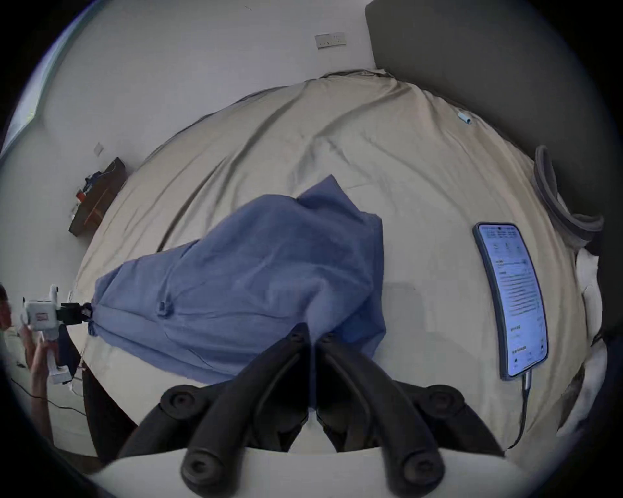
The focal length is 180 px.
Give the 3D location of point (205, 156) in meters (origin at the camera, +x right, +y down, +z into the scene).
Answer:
(-0.303, -0.268, 0.430)

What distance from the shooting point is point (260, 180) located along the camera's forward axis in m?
0.276

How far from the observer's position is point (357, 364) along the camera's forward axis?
0.066 meters

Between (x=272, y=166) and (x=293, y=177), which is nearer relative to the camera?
(x=293, y=177)

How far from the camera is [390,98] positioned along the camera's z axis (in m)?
0.382

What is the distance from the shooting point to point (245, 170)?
309mm

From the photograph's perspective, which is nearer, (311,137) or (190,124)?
(311,137)

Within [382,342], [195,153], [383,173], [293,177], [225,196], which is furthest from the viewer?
[195,153]

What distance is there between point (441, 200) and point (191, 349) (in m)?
0.329

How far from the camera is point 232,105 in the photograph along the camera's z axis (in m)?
0.897

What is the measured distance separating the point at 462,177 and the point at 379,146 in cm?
13.9

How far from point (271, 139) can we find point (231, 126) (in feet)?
1.103

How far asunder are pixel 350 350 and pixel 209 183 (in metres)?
0.374

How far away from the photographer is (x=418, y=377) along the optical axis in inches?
4.10

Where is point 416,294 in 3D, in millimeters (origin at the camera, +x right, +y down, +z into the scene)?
(90, 39, 139)

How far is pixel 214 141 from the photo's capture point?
0.485m

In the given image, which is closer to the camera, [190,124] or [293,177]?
[293,177]

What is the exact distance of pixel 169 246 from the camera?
0.840 ft

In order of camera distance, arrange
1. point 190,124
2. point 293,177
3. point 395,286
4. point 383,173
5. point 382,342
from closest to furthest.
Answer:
point 382,342, point 395,286, point 383,173, point 293,177, point 190,124

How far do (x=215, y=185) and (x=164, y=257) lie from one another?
0.535 ft

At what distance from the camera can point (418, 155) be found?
0.227m

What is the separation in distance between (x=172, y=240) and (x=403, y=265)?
13.46 inches

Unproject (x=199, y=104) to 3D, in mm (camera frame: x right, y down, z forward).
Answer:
(-780, -1016, 865)
